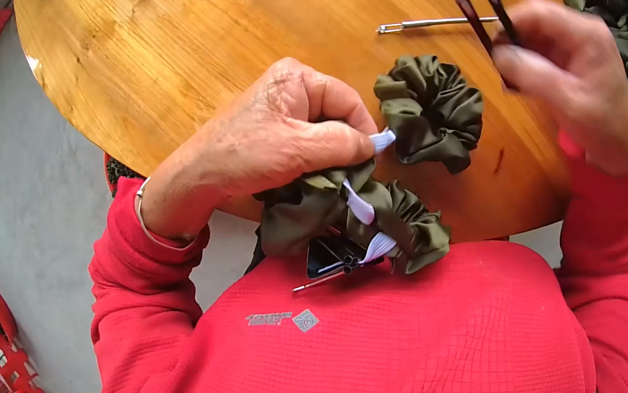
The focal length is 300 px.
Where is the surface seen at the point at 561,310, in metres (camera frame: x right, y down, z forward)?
(0.180, 0.093, 0.152)

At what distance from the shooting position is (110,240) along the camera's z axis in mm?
196

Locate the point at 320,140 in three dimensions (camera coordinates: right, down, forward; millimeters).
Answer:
(3, -26, 141)

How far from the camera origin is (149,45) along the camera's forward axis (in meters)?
0.203

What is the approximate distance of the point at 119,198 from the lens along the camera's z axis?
0.658 feet

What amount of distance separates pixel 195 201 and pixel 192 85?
103 mm

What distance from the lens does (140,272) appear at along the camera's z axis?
200mm

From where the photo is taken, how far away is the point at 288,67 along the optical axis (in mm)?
144

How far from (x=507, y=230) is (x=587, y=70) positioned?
0.569 feet

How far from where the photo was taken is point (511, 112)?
21.0cm

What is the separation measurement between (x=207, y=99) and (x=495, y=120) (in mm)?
238

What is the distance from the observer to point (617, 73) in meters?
0.080

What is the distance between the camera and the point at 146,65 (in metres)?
0.207

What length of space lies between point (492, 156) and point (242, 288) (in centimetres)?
23.0

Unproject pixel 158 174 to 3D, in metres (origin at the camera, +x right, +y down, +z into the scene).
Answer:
(-0.096, -0.011, 0.165)

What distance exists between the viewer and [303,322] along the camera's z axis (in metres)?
0.172
